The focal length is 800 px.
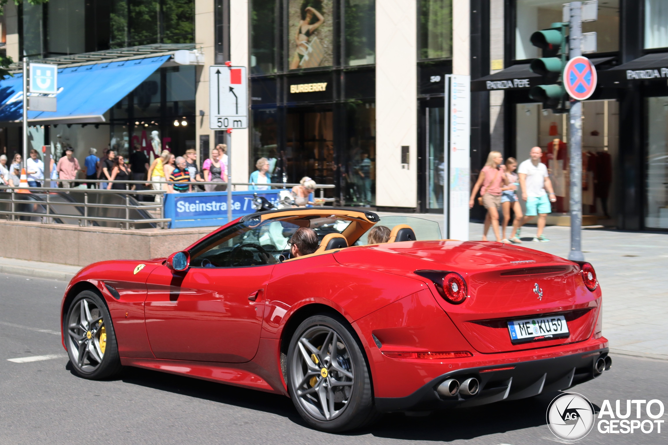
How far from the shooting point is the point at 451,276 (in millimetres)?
4348

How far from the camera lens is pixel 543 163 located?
58.3 feet

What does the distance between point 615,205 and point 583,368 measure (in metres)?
14.6

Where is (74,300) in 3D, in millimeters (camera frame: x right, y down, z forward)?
(-2073, 622, 6430)

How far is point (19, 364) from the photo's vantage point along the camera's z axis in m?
6.78

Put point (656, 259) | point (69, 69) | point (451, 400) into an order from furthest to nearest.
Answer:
point (69, 69)
point (656, 259)
point (451, 400)

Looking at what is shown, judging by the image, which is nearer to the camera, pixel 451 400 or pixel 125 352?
pixel 451 400

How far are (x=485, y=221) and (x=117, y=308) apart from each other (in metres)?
10.3

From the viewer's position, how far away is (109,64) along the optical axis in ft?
93.2

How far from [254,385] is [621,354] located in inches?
145

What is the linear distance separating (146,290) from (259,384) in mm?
1285

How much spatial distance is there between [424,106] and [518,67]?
294cm

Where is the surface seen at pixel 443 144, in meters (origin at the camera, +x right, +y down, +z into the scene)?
(2.92, -2.07, 21.38)

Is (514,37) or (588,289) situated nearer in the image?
(588,289)

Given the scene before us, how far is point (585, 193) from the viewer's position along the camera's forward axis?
62.5ft

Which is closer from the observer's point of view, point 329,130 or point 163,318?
point 163,318

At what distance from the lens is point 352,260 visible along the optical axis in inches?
187

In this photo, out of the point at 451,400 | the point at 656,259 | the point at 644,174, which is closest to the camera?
the point at 451,400

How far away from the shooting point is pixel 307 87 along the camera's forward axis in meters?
24.2

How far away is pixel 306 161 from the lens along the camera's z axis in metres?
24.4

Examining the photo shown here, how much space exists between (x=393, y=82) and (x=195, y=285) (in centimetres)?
1711

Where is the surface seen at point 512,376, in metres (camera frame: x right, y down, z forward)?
(0.96, 0.82, 4.30)

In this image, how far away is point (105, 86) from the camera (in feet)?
86.7
